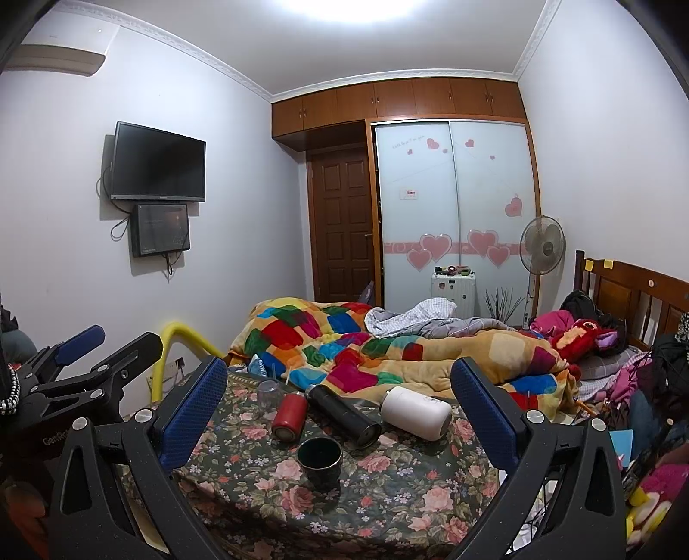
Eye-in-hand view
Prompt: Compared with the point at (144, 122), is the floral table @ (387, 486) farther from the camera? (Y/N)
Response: N

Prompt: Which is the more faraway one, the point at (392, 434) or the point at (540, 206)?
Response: the point at (540, 206)

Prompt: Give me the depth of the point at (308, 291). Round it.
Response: ~3.4 m

